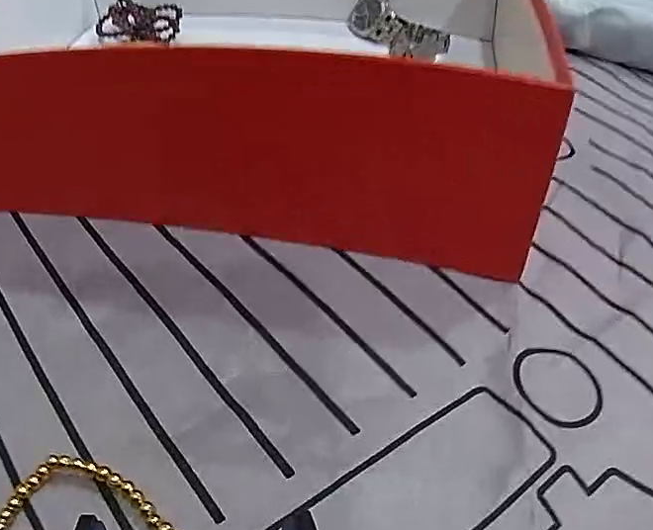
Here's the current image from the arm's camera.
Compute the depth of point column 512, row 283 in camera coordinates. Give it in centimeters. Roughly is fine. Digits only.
18
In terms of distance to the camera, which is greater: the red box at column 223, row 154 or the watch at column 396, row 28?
watch
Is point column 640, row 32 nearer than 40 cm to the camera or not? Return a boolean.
true
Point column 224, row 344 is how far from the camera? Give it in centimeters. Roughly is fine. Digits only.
16
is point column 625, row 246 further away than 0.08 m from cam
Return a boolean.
true
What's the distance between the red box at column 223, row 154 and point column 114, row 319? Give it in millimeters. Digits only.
55
